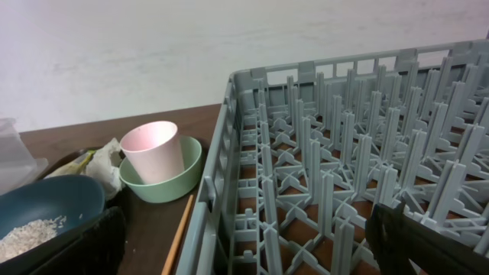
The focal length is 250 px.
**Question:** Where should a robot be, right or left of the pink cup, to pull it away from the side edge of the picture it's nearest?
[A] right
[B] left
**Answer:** [A]

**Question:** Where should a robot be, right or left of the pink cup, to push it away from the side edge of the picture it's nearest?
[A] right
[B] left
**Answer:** [B]

